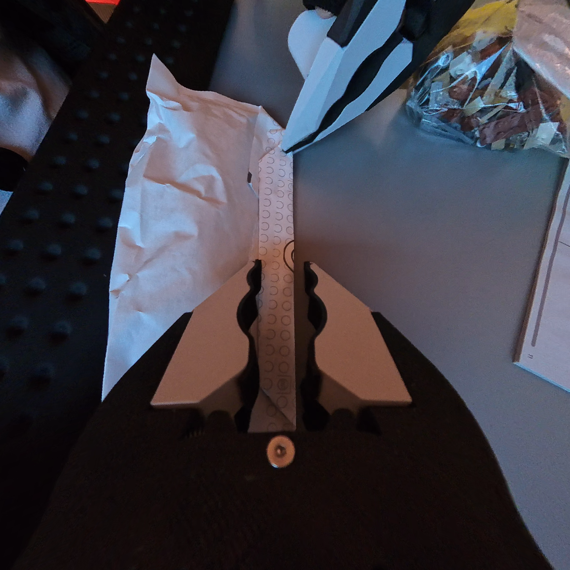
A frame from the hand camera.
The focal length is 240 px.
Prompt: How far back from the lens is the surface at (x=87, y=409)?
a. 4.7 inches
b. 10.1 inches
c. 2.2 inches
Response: a

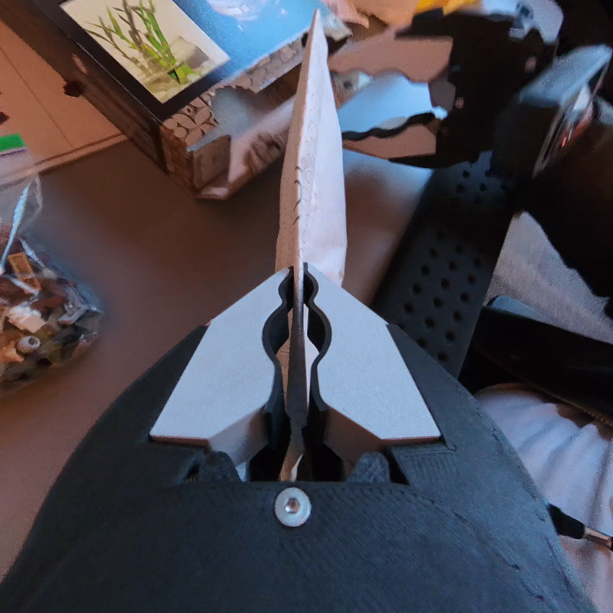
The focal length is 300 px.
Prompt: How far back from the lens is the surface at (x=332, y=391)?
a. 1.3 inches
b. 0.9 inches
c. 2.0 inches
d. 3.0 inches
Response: d

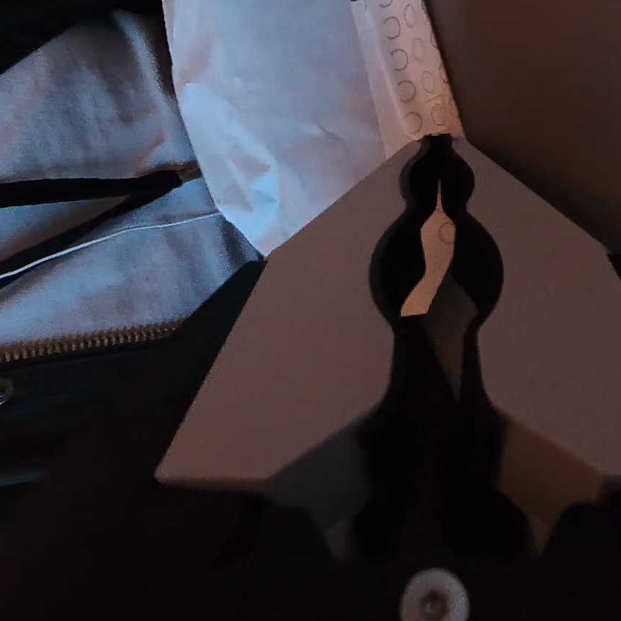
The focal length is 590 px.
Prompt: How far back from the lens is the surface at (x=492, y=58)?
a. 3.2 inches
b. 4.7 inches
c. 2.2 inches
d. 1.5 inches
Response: b

